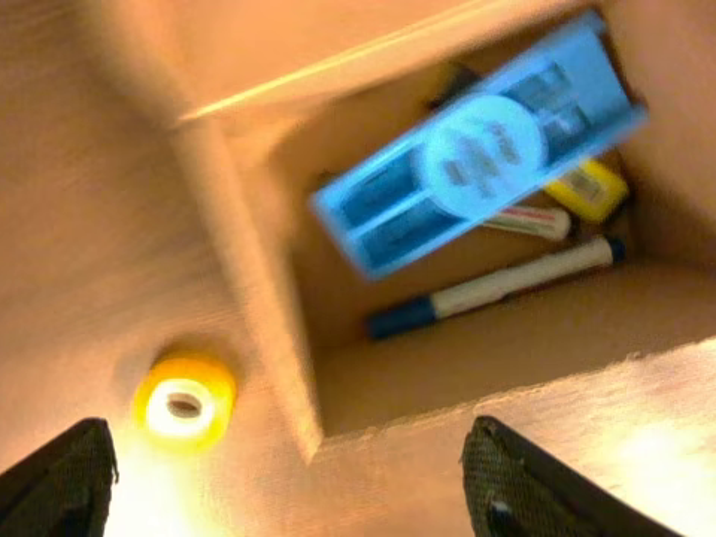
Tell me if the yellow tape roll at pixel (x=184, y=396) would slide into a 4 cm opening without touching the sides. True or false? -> false
